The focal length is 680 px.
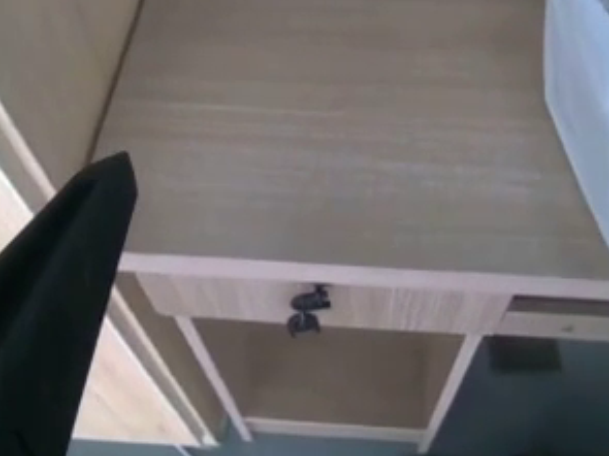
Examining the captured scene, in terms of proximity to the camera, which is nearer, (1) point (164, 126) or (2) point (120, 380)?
(1) point (164, 126)

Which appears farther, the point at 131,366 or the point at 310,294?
the point at 131,366

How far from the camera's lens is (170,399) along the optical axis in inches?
31.98

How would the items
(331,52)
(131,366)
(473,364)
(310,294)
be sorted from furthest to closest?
(473,364), (131,366), (331,52), (310,294)

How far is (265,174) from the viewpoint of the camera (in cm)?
48.0

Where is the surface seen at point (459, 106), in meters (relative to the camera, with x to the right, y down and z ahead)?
(0.117, -0.092, 0.509)

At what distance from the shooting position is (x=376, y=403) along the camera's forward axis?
991mm

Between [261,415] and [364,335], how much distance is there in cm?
19.2

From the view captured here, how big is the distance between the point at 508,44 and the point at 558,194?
147 mm

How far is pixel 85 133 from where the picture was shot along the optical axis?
19.24 inches

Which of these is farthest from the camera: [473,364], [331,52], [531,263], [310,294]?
[473,364]

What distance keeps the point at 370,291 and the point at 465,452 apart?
2.168 ft

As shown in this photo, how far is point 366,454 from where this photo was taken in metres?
1.063

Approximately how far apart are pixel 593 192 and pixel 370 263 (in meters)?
0.149

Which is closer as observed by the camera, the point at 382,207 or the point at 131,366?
the point at 382,207

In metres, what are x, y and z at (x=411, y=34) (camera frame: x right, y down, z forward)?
(0.088, -0.159, 0.549)

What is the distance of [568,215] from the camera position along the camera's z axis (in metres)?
0.457

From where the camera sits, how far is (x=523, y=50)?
53.7cm

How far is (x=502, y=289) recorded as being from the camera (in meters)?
0.449

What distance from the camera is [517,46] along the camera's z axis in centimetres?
54.0

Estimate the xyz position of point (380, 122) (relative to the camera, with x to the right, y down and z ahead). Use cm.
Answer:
(5.7, -7.8, 50.3)

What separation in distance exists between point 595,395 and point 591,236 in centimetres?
75.3

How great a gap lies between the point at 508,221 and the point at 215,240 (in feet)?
0.648
